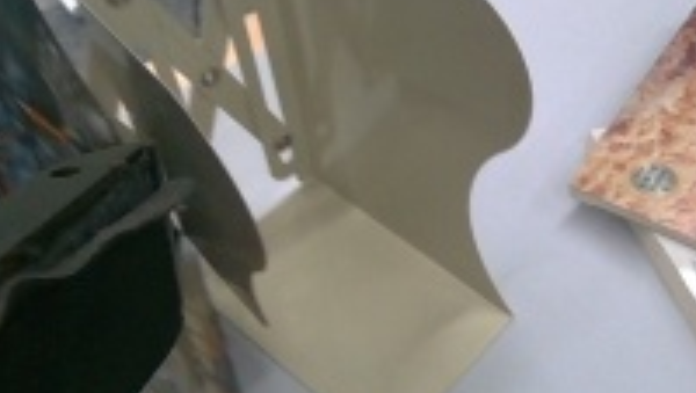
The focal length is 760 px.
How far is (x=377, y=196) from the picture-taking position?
0.38m

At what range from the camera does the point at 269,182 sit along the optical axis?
0.42m

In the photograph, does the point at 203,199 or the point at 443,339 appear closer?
the point at 203,199

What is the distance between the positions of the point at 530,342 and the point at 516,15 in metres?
0.25

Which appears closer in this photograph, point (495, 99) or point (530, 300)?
point (495, 99)

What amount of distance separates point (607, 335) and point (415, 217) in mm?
105

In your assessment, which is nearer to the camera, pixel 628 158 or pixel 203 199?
pixel 203 199

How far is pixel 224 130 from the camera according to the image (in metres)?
0.45

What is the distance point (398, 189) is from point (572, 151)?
0.12m

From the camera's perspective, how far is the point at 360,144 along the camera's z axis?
1.165 feet

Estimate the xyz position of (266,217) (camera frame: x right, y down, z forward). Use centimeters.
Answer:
(-3.9, 1.1, 40.4)

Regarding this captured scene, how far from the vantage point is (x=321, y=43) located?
1.066 ft

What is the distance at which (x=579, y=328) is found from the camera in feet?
1.11

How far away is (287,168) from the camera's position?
1.309 ft

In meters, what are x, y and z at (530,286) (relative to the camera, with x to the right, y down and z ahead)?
(0.089, 0.044, 0.357)

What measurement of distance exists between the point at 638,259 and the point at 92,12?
0.862 ft

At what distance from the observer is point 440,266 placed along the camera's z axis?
0.37 meters

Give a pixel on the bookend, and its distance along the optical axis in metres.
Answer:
(353, 165), 0.372 metres
